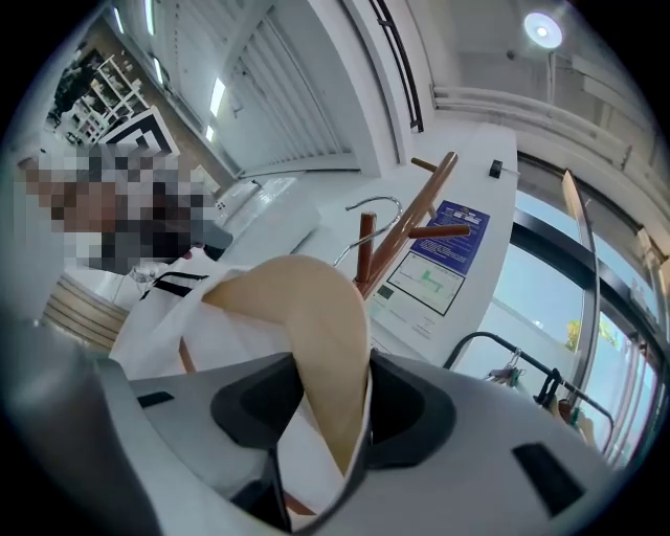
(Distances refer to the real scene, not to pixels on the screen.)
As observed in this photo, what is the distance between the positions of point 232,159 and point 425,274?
5.646 m

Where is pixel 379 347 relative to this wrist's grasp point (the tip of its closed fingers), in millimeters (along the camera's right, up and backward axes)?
(196, -271, -522)

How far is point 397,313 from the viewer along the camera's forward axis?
24.99 inches

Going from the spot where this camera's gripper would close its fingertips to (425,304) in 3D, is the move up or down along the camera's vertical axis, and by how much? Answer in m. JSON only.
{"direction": "down", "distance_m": 0.084}

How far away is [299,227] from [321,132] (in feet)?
4.499

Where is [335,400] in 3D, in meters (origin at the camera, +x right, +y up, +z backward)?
(0.000, -0.082, -0.084)

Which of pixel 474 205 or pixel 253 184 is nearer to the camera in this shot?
pixel 474 205

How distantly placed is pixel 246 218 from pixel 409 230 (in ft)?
3.148

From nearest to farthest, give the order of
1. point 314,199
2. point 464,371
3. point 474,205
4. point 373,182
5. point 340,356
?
point 340,356
point 464,371
point 474,205
point 373,182
point 314,199

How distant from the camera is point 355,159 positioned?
1393mm

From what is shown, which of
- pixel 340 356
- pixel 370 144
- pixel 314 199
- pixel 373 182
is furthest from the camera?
pixel 314 199

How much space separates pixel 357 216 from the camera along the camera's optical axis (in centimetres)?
108.1

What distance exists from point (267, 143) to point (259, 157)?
758mm

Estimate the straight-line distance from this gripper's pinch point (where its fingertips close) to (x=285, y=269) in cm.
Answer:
6.1

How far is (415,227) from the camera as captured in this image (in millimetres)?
231

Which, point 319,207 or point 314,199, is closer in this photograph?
point 319,207

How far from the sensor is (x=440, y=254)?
68.7cm

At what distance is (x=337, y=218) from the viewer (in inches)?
45.40

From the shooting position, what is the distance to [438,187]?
10.32 inches

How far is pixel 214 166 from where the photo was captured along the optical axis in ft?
11.180

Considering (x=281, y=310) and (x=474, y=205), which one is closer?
(x=281, y=310)

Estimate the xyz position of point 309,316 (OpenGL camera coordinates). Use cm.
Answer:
(-1.7, -2.9, -9.8)

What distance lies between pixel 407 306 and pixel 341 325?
0.630m

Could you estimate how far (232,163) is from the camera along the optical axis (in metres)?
3.682

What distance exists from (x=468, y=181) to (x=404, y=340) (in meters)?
1.182

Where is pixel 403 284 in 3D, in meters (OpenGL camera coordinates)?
(0.311, -0.058, -0.689)

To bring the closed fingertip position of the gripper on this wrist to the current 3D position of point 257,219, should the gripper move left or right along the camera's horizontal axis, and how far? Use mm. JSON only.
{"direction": "left", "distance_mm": 444}
